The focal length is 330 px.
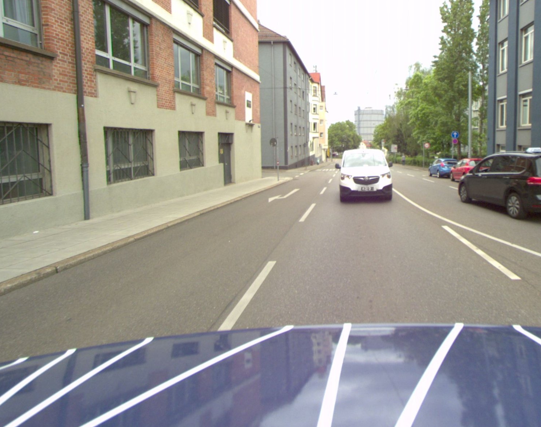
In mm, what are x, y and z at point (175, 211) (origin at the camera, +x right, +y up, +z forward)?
(-2743, 147, 11447)

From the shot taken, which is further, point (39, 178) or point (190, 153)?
point (190, 153)

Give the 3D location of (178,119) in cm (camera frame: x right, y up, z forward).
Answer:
(-332, 362, 1335)

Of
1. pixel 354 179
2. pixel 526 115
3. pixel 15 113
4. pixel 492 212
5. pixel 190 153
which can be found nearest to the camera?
pixel 15 113

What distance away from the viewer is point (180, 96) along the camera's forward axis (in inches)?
524

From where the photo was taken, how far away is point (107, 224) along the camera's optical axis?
9.68m

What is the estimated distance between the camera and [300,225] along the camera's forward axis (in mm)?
8408

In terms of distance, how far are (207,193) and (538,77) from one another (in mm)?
18020

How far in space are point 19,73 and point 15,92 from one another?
41cm

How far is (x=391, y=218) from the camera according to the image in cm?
821

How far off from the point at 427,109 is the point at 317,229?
36.7 m

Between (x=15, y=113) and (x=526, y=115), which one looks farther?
(x=526, y=115)

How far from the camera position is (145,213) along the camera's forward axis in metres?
11.0

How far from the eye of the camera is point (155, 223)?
968 cm

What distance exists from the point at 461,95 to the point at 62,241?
3416 centimetres

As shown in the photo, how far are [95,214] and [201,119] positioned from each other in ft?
22.4

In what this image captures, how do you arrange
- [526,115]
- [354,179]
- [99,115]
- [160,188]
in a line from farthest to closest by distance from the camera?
[526,115] → [160,188] → [354,179] → [99,115]

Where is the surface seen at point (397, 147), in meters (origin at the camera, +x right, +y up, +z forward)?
(27.23, 13.80, 65.55)

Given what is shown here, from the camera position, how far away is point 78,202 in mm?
9243

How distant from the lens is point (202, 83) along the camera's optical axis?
50.0 ft

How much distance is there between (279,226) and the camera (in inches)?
332

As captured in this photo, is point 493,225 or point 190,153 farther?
point 190,153

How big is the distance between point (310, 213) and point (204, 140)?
7701 millimetres
